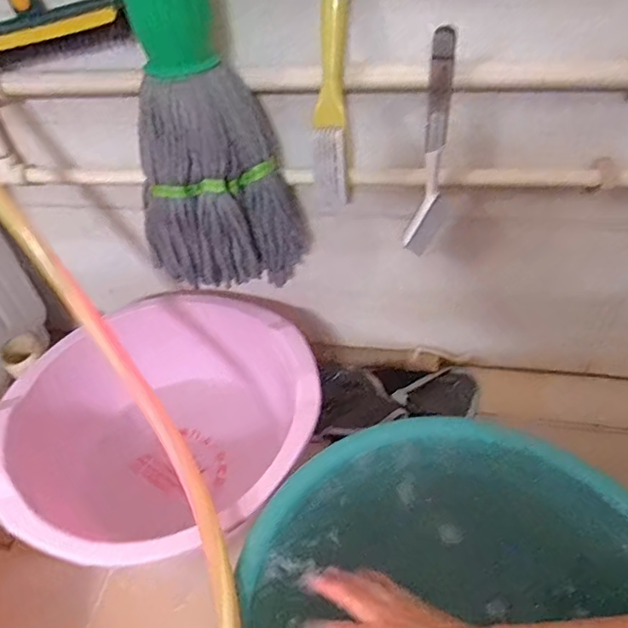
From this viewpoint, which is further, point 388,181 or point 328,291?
point 328,291

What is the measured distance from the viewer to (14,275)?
72.5cm

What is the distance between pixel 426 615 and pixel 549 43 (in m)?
0.545

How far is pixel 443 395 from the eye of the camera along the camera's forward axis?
2.610ft

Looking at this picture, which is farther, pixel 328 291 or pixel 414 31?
pixel 328 291

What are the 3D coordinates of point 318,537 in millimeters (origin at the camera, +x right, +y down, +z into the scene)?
(4, 221, 488)

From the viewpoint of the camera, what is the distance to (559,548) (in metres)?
0.478

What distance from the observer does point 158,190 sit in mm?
548

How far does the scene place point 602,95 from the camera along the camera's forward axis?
1.721 ft

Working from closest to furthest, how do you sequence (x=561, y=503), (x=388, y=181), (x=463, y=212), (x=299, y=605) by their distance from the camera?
(x=299, y=605), (x=561, y=503), (x=388, y=181), (x=463, y=212)

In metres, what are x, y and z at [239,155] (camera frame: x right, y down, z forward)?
(-0.078, -0.166, 0.525)

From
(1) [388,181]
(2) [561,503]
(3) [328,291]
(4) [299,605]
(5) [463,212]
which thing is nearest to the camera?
(4) [299,605]

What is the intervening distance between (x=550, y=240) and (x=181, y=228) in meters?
0.479

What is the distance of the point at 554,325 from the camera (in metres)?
0.791

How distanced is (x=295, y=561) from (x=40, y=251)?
0.413 m

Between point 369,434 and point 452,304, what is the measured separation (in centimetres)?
31.2

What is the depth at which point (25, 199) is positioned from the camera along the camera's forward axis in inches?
28.65

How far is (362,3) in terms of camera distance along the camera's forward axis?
50.1 centimetres

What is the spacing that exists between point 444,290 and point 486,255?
0.088m

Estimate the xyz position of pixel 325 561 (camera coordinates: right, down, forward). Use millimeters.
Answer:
(11, 239, 475)

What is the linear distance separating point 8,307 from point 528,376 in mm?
812

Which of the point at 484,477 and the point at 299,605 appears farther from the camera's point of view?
the point at 484,477

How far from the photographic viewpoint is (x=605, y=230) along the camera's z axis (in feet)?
2.117
